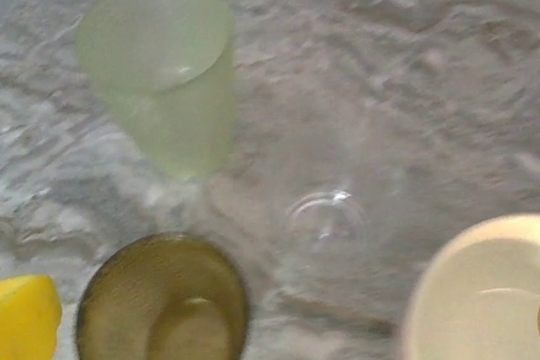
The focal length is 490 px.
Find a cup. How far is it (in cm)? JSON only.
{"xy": [155, 41], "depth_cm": 29.1}
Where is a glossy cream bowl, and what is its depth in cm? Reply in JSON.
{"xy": [471, 356], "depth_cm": 22.2}
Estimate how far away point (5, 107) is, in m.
0.354
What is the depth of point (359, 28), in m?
0.403
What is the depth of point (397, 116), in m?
0.356
